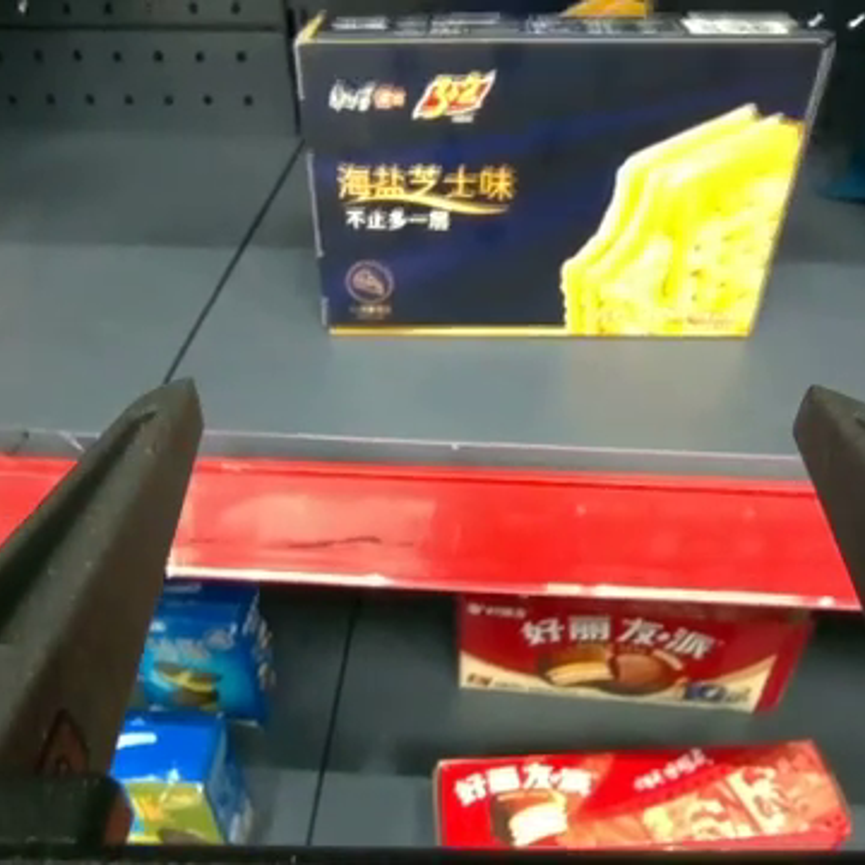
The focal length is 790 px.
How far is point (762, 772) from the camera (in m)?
0.495
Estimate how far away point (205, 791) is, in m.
0.480
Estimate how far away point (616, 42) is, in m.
0.255
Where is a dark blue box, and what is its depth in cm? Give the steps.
Location: (561, 179)
Edge pixels: (309, 169), (800, 174)
Apparent size = sqrt((800 - 309)^2 + (174 - 169)^2) = 491 px
True size ≈ 17.3 cm
Distance = focal length * true size / apparent size = 790 * 17.3 / 491 = 27.8 cm
